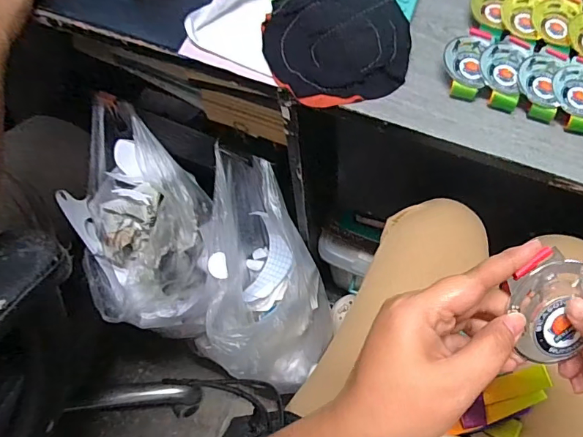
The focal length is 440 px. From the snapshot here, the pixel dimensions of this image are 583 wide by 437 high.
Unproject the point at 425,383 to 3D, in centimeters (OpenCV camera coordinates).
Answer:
(6.7, 8.2, 20.3)

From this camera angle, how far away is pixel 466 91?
458mm

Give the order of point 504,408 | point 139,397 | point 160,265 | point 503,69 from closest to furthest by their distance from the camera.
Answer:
1. point 504,408
2. point 503,69
3. point 160,265
4. point 139,397

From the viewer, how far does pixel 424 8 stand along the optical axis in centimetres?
54.7

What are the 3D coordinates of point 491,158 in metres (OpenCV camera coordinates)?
(0.208, -0.061, 0.439)

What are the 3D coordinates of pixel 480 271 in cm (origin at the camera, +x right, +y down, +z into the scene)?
(10.0, 2.8, 21.8)

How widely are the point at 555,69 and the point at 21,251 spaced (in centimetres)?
56.9

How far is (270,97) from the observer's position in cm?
51.3

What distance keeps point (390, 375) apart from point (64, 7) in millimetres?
545

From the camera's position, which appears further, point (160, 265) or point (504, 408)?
point (160, 265)

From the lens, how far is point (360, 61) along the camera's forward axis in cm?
48.7

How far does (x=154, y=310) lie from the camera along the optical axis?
0.648 meters

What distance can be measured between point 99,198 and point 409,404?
61.3cm

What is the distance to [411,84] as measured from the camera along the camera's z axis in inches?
19.07

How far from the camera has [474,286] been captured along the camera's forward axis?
0.215m

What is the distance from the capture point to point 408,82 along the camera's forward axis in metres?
0.486

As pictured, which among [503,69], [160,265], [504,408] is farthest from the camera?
[160,265]

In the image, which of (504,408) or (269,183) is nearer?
(504,408)

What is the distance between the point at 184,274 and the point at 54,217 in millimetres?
202

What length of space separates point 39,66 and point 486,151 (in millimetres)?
786

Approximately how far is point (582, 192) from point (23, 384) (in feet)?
2.210

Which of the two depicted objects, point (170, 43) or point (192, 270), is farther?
point (192, 270)

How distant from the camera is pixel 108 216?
69.2cm
